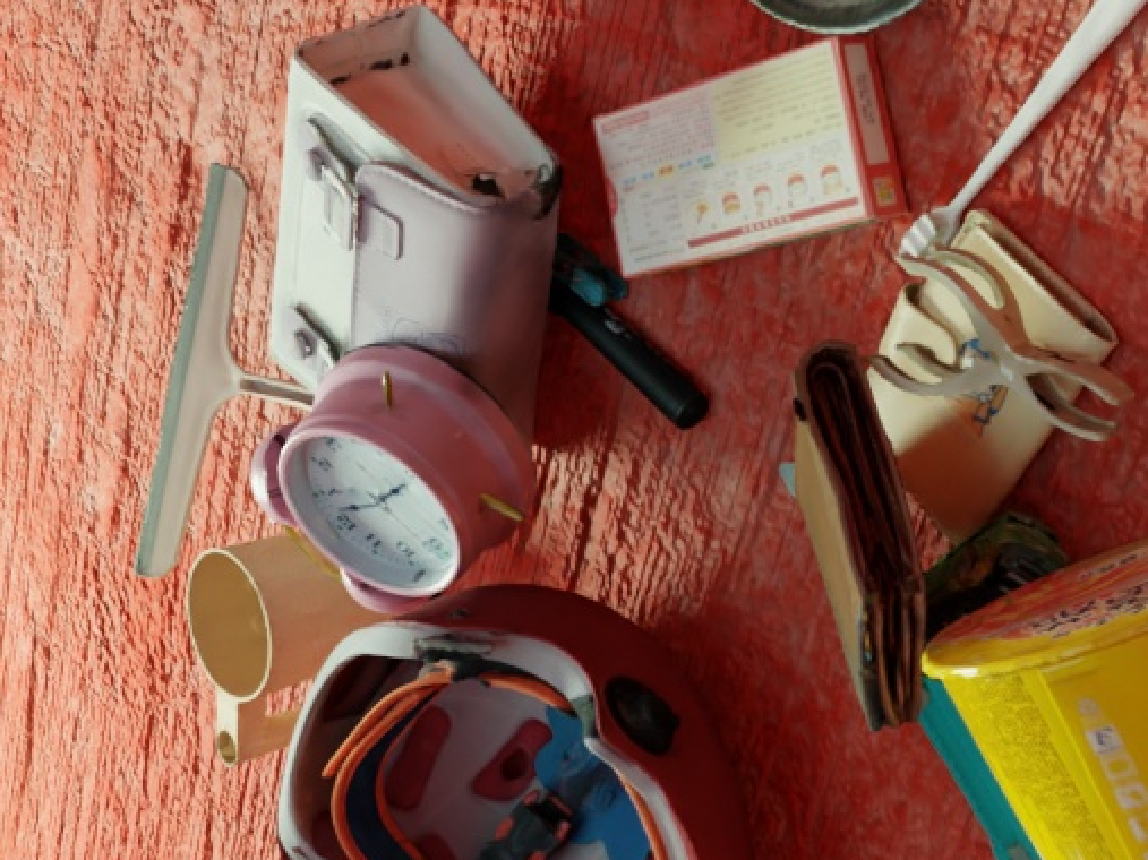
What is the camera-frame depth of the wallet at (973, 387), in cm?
82.5
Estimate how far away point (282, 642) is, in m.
1.101
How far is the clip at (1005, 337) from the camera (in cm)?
78.8
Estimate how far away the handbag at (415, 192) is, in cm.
100.2
